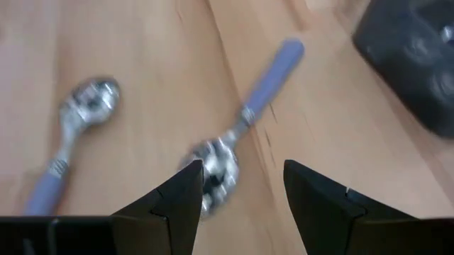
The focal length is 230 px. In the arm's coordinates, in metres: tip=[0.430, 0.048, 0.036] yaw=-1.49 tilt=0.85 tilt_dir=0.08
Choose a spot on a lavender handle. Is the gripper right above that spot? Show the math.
Lavender handle: pixel (289, 55)
Where the gripper would land: (241, 189)
Error right in the image ≈ 0.042 m
Error up in the image ≈ 0.106 m
Image right, in the arm's axes = (cos(yaw), sin(yaw)) = (cos(-1.49), sin(-1.49)) = (0.081, -0.997)
Image up, in the arm's axes = (-sin(yaw), cos(yaw)) = (0.997, 0.081)
Move = error right * image right + error up * image up = 0.042 * (0.081, -0.997) + 0.106 * (0.997, 0.081) = (0.109, -0.033) m
Target = tip + move = (0.430, 0.048) + (0.109, -0.033) = (0.539, 0.015) m
Length of the move = sqrt(0.109^2 + (-0.033)^2) = 0.114 m
Lined up (within 0.02 m)? 0.114 >= 0.02, so no
